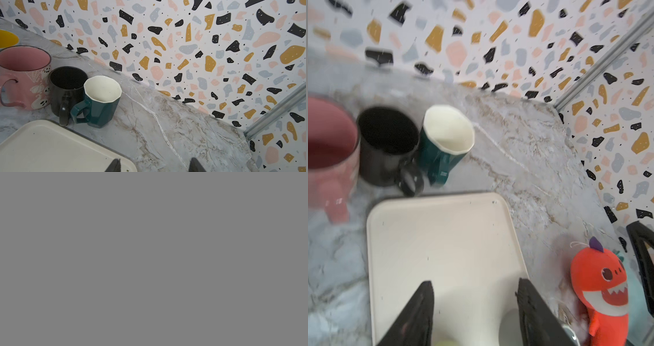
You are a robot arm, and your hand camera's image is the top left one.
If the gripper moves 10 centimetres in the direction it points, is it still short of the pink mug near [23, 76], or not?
yes
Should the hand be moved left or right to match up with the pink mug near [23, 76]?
Looks like left.
